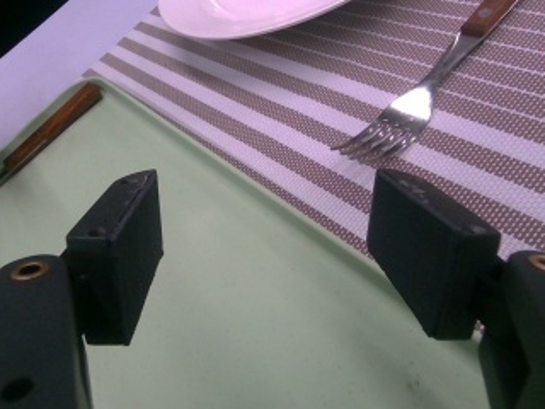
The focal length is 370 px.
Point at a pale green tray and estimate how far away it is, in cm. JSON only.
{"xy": [278, 328], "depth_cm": 15.9}
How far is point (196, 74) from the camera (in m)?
0.282
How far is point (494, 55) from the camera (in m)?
0.191
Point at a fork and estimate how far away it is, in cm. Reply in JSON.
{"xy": [394, 132], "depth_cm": 19.0}
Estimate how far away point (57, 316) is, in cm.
6.0
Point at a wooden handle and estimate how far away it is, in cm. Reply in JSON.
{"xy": [87, 96], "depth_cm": 30.0}
